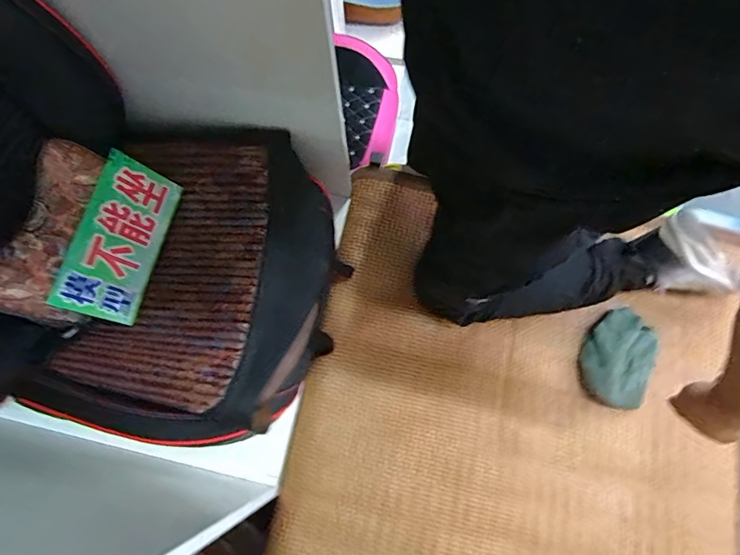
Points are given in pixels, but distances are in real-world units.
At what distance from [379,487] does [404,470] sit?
0.176ft

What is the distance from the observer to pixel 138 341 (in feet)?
2.32

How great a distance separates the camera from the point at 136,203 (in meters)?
0.72

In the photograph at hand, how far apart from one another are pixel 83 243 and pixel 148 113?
10.24 inches

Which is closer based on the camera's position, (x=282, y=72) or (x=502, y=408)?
(x=282, y=72)

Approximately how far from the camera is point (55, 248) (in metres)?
0.64

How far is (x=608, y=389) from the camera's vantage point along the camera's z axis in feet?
2.70

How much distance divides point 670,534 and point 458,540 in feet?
1.20

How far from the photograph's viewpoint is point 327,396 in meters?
0.84

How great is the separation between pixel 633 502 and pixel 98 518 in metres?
0.92

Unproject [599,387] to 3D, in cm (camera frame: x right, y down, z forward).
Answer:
(42.3, 20.2, 83.0)

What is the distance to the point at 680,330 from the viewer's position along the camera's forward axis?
2.821 ft

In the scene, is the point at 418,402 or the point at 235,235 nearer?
the point at 235,235

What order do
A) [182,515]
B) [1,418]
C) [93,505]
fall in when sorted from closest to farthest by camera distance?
[1,418]
[93,505]
[182,515]

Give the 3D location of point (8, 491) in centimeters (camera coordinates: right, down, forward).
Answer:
(-52.7, 31.2, 65.8)

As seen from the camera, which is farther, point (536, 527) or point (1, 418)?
point (536, 527)

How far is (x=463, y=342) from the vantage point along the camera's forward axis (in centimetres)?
87.9

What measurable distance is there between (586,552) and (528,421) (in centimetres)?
23.0

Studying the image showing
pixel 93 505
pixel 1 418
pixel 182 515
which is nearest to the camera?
pixel 1 418

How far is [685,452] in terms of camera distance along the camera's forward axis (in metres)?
0.81

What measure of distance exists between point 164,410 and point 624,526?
31.14 inches

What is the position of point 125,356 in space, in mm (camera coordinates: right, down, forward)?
(-369, 119, 680)

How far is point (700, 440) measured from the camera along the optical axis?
81.2 cm
